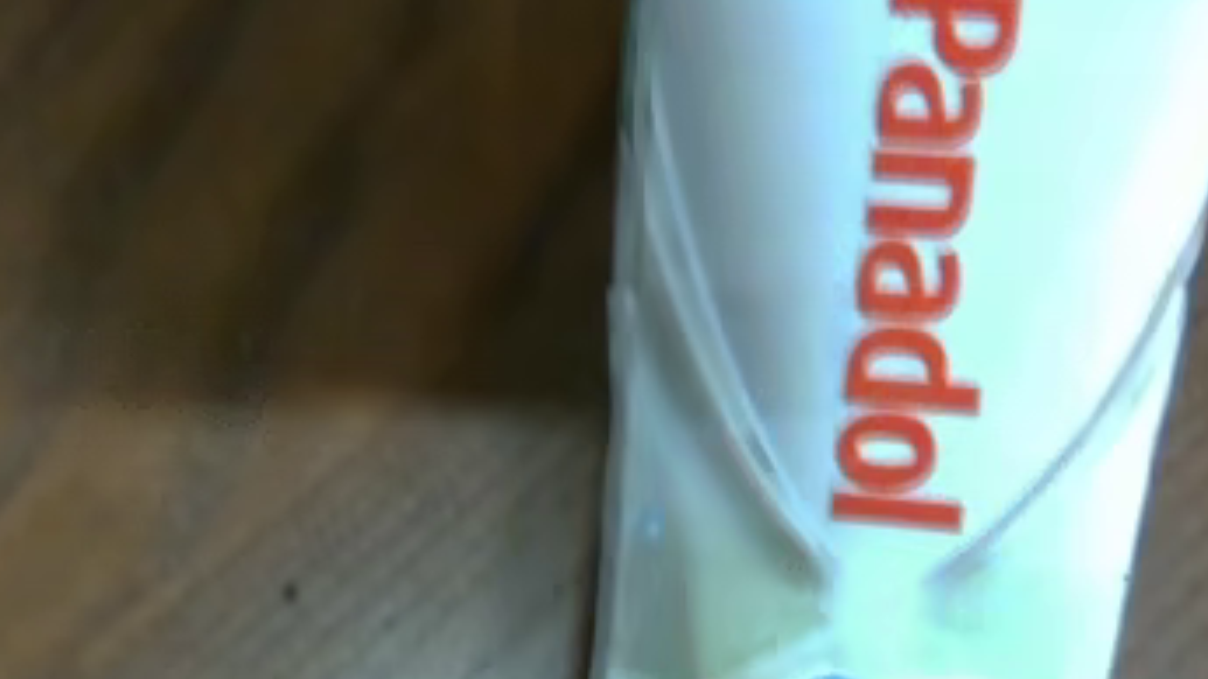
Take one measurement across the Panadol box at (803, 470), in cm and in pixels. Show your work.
Actual span ≈ 4.7 cm
Edges: (610, 458), (1141, 492)
Span in pixels = √((1141 - 610)² + (492 - 458)²) = 532 px
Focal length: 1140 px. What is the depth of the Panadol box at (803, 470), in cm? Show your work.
Depth = focal length · actual span / span in pixels = 1140 · 4.7 / 532 = 10.1 cm
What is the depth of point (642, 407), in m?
0.105
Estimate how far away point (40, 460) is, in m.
0.137
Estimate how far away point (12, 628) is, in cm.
14.1
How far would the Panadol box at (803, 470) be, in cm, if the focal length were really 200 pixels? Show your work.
Depth = focal length · actual span / span in pixels = 200 · 4.7 / 532 = 1.8 cm
